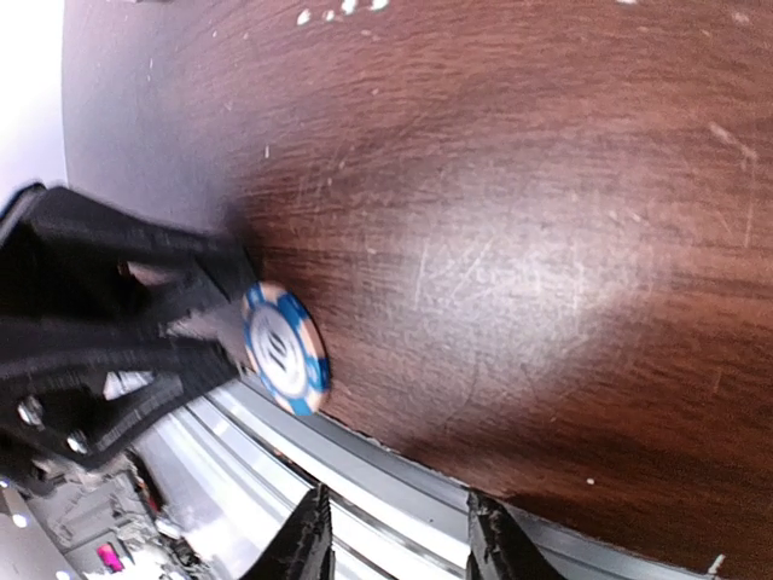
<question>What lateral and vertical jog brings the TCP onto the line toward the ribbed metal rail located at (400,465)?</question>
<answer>To center the ribbed metal rail located at (400,465) on the tool axis, the gripper moves 0.0 centimeters right and 0.5 centimeters up.</answer>
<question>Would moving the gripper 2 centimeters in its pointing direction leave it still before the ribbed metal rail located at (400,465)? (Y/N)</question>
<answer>N</answer>
